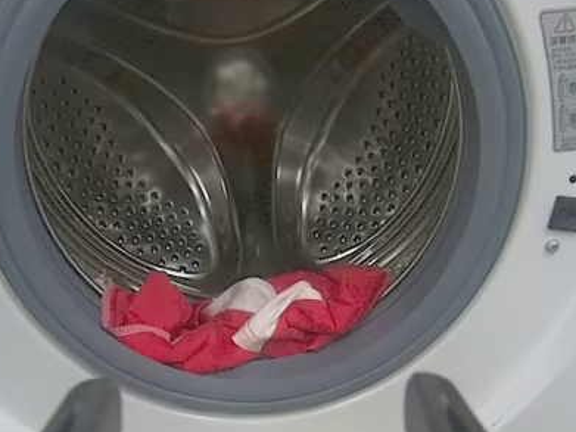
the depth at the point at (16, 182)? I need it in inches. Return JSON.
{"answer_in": 17.1}
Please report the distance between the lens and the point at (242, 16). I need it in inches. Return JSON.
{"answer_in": 30.1}
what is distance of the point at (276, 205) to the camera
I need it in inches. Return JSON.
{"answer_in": 32.1}
